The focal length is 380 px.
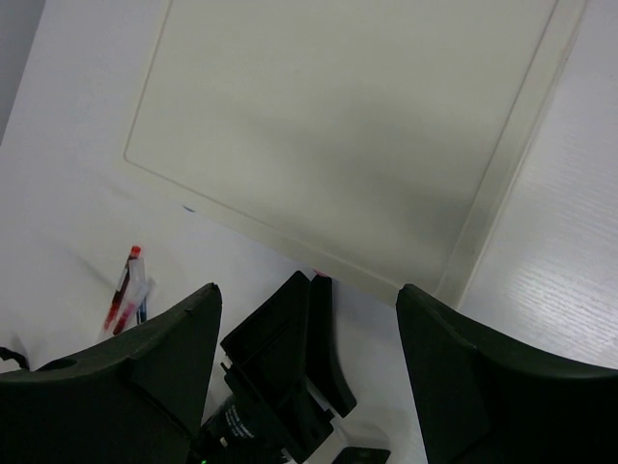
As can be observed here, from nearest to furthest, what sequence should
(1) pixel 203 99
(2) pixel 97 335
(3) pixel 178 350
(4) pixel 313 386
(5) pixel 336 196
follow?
(3) pixel 178 350 < (5) pixel 336 196 < (1) pixel 203 99 < (4) pixel 313 386 < (2) pixel 97 335

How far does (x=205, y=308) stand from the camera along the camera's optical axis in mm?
126

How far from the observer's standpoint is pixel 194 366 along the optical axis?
0.114m

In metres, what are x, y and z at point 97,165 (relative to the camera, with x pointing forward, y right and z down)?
(0.502, -0.292, -0.094)

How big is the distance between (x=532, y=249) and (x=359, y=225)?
0.180 m

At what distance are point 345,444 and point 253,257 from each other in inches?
7.66

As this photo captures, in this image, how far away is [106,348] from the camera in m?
0.086

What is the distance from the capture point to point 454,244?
158 millimetres

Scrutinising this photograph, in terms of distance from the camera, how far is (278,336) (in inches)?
11.05

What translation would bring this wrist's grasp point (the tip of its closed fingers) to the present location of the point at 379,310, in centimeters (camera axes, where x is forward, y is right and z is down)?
(18.3, 5.8, 4.3)

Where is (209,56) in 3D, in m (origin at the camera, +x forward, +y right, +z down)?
(0.222, -0.063, -0.106)

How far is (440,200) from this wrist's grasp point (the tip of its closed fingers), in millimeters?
68

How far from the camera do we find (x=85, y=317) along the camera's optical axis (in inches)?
19.60

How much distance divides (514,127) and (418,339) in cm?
9.4

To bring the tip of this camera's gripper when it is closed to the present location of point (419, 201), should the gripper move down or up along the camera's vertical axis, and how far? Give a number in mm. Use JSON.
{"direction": "up", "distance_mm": 37}

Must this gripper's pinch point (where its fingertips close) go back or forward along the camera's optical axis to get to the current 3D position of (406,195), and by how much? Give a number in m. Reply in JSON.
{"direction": "forward", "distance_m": 0.019}

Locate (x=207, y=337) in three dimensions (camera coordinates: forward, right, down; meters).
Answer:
(0.128, -0.037, 0.034)

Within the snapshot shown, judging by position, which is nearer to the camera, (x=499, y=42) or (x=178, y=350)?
(x=178, y=350)

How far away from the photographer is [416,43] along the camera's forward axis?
17.0 cm

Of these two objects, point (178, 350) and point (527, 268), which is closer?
point (178, 350)

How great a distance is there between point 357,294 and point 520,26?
0.779 ft

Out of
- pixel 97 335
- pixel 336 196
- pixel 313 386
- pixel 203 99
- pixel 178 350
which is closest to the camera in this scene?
pixel 178 350

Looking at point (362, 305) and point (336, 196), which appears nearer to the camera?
point (336, 196)

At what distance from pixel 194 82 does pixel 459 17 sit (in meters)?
0.149

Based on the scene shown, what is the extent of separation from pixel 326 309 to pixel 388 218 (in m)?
0.176

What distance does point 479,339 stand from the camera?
0.295ft

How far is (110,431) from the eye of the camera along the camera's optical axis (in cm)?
6.7
